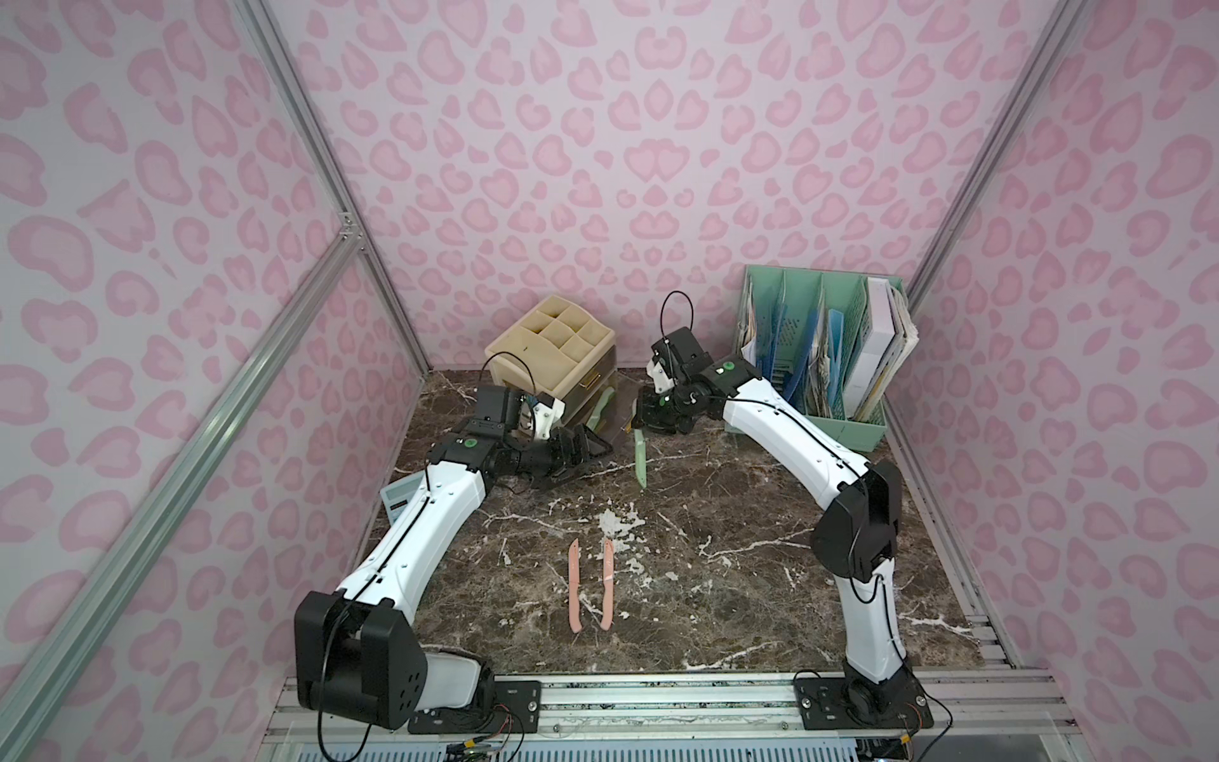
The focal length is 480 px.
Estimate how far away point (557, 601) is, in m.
0.862
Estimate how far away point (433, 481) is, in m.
0.536
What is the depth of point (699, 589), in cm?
87.3
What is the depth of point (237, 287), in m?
0.700
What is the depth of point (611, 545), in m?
0.925
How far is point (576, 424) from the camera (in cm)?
72.5
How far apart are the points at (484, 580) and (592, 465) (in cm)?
31.5
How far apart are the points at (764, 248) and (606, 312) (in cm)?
38.6
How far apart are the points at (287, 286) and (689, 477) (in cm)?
82.1
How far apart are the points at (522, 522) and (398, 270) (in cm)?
61.9
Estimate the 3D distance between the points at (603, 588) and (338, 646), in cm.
48.8
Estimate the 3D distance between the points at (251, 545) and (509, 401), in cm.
46.9
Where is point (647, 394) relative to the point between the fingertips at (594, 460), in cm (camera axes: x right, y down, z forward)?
8.9, -11.0, -0.9
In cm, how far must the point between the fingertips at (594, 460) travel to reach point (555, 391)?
14.8
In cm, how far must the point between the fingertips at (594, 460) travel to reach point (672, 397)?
17.2
